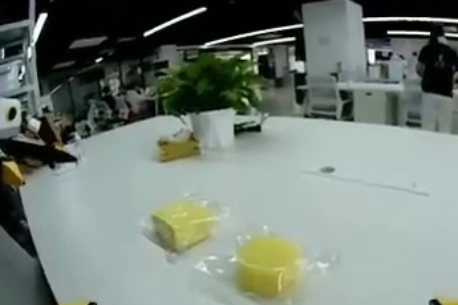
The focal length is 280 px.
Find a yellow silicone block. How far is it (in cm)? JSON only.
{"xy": [267, 259], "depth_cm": 30.9}
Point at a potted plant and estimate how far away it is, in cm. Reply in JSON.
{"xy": [209, 88], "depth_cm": 82.2}
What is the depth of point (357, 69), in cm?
510.7
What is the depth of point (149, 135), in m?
1.311
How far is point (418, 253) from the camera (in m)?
0.334
